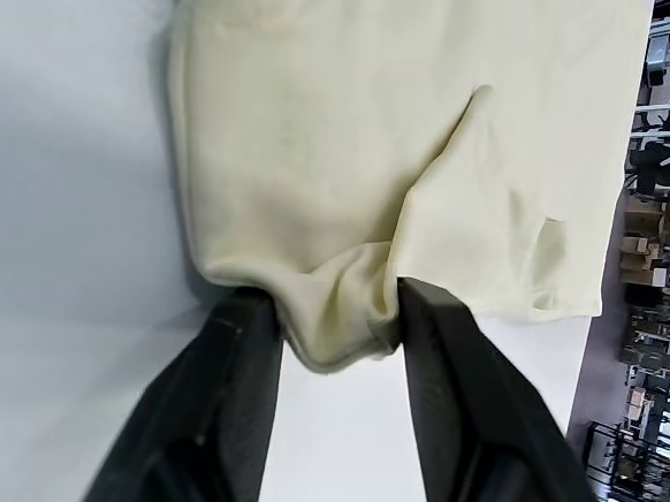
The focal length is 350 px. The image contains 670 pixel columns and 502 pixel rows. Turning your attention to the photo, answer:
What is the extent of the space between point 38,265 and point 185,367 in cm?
3.5

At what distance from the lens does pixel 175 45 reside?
0.235 ft

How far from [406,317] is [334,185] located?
4.1cm

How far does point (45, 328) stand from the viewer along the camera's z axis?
0.069 metres

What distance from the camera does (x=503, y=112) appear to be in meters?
0.152

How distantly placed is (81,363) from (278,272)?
44 millimetres

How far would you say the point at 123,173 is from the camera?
2.86 inches

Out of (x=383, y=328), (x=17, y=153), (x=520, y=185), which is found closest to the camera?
(x=17, y=153)

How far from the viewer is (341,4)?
87 mm

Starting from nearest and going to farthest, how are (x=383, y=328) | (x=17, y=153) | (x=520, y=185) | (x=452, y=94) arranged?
(x=17, y=153), (x=383, y=328), (x=452, y=94), (x=520, y=185)

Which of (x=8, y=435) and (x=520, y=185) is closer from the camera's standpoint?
(x=8, y=435)

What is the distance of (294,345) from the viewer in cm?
8.3

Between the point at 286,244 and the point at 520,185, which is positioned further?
the point at 520,185

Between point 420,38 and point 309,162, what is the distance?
0.058 m

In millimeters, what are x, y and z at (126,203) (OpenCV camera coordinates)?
(-43, -10, 74)

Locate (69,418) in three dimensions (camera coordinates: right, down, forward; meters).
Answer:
(-0.056, 0.035, 0.074)

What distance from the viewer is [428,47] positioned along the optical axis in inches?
4.49

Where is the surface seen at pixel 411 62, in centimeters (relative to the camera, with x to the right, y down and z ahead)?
(2.4, -5.8, 10.9)

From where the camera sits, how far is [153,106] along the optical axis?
0.073m

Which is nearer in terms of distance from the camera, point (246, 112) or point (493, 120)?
point (246, 112)

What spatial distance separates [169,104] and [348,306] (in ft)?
0.192

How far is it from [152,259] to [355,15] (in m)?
0.077

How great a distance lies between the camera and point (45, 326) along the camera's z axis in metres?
0.069
